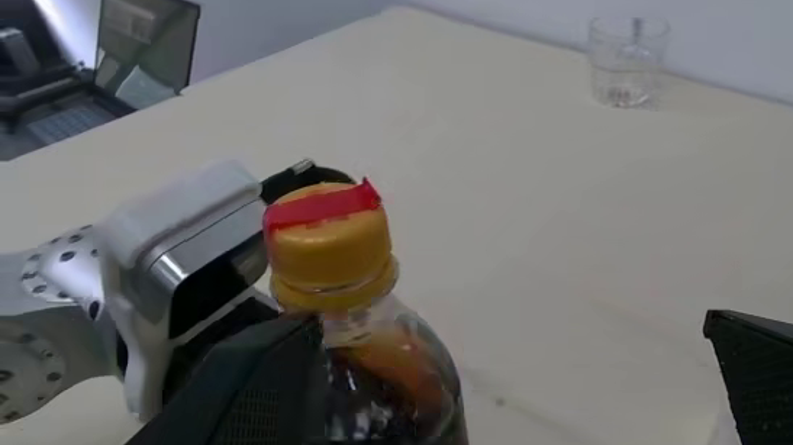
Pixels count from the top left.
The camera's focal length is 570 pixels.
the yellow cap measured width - 29 millimetres
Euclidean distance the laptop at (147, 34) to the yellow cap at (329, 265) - 1013 millimetres
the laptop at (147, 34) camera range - 927 millimetres
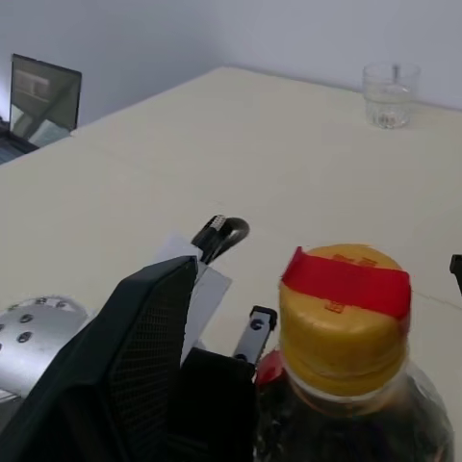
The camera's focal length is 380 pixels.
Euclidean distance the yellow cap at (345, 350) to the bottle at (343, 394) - 12 millimetres
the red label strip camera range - 84 millimetres
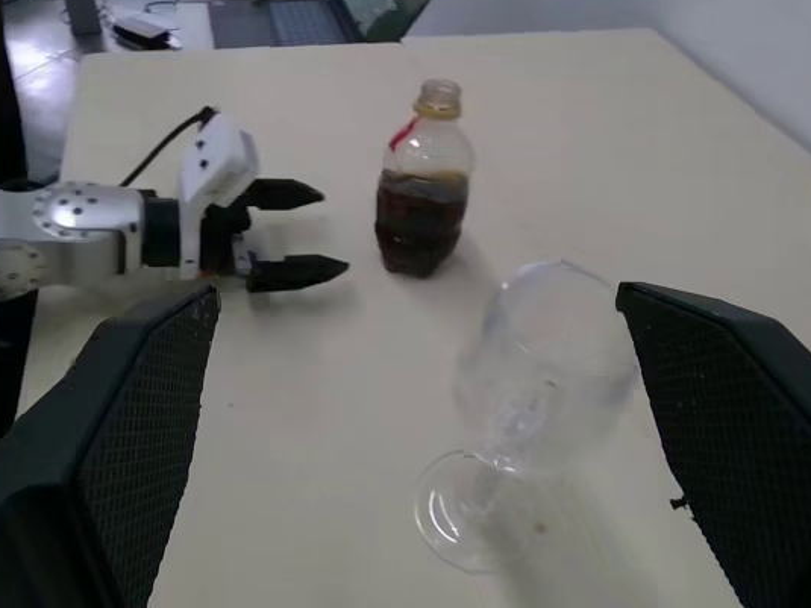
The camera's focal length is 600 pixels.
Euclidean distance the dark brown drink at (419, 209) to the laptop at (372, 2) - 711 millimetres
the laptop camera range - 1016 millimetres
